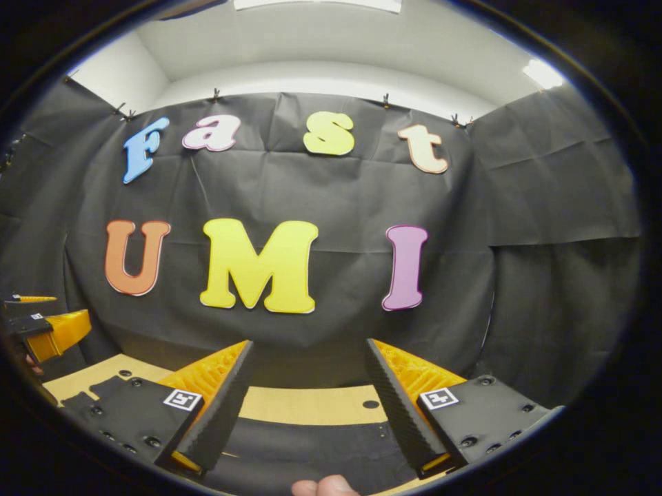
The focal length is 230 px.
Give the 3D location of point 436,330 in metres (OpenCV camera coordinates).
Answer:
(0.410, 0.350, 0.721)

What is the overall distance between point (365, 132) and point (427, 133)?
0.350m

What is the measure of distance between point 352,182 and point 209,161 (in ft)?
1.703

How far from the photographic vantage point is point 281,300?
62.4 centimetres

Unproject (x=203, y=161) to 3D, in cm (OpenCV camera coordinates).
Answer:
(-44.1, -35.6, 63.1)

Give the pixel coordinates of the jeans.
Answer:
(308, 451)

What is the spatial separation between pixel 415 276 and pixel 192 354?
32.19 inches

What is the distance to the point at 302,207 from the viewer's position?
0.691 m

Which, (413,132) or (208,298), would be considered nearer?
(208,298)

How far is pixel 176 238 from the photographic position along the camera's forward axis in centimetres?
58.2

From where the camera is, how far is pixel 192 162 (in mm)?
621

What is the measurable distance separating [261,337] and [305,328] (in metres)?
0.137

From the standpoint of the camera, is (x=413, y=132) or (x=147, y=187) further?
(x=413, y=132)

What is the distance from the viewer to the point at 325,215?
2.304ft

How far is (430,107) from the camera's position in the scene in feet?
3.033

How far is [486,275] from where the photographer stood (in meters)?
0.762

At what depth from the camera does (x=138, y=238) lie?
0.537 meters
